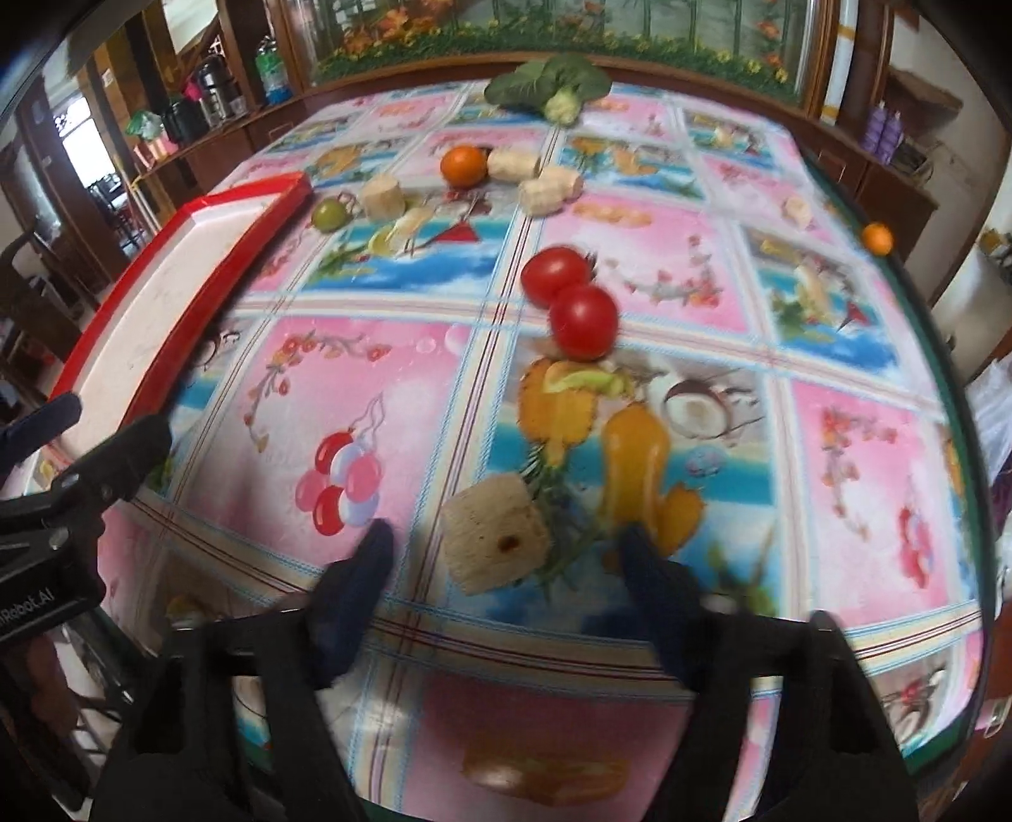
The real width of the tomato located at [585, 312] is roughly 3 centimetres.
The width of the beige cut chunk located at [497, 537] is 3 centimetres.
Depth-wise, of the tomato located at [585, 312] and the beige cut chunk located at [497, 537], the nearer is the beige cut chunk.
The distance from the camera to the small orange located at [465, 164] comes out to 23 centimetres.
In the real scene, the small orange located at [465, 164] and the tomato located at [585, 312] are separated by 17 centimetres, point to point.
